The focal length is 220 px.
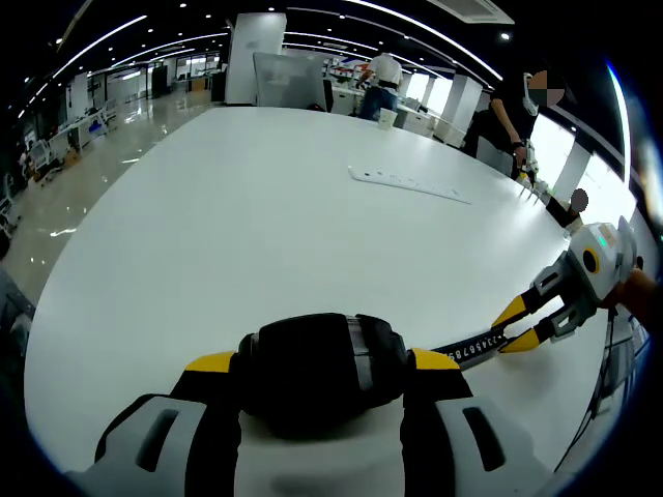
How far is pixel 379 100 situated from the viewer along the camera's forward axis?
202.8cm

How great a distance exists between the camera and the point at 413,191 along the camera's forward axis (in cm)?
39.0

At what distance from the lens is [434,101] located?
4.564 metres

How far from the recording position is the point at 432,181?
45.7cm

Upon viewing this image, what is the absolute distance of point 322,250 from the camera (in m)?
0.236

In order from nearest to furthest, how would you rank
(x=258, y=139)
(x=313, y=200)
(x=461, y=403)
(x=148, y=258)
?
1. (x=461, y=403)
2. (x=148, y=258)
3. (x=313, y=200)
4. (x=258, y=139)

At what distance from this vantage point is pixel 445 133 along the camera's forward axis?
4429 mm

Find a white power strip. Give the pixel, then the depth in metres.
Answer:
[409,183], 0.410 metres

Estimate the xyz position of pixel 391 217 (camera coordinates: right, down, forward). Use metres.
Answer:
(0.094, -0.047, 0.305)

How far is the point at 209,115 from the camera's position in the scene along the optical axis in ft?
2.101

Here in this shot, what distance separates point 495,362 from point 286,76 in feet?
4.127

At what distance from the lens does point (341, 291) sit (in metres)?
0.203

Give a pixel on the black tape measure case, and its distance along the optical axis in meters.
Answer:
[316,362], 0.070 meters

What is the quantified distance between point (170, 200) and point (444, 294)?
0.390 m

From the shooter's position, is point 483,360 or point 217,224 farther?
point 217,224

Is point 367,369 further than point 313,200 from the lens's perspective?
No

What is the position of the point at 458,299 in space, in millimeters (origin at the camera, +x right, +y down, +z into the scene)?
(155, 58, 218)

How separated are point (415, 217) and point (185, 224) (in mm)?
329

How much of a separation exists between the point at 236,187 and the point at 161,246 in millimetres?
144
